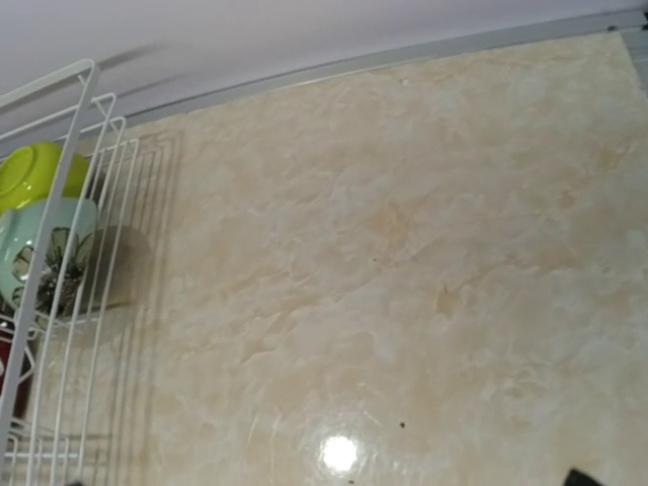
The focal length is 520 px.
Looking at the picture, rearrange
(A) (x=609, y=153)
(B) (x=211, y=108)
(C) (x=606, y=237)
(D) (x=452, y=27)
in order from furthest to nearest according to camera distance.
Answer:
(B) (x=211, y=108), (D) (x=452, y=27), (A) (x=609, y=153), (C) (x=606, y=237)

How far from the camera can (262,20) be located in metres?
0.464

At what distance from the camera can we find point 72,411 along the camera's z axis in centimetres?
39.1

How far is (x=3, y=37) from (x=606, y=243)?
23.15 inches

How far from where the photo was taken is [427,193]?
382 millimetres

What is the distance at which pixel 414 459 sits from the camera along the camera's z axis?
0.971 ft

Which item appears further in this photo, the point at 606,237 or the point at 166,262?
the point at 166,262

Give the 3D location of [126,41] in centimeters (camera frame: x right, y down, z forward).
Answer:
(-19.5, -20.4, 48.3)

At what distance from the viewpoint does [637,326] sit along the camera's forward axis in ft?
0.945

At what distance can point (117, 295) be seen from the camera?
0.433 metres

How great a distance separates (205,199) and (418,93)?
20.9 cm

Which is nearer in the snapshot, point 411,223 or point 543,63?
point 411,223

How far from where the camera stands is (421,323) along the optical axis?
0.336 meters

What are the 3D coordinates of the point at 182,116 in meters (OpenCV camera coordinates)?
(-0.142, -0.132, 0.522)

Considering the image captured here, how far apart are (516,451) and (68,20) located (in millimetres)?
531

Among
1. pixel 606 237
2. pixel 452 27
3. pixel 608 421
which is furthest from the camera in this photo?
pixel 452 27

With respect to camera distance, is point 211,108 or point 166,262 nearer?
point 166,262

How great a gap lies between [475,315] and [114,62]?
1.429 ft

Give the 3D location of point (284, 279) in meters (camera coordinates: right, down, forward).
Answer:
(-0.026, 0.027, 0.387)

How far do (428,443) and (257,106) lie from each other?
344mm

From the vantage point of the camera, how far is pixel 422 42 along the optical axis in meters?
0.478

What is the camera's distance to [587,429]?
0.271m

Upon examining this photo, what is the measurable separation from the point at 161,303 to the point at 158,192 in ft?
0.388
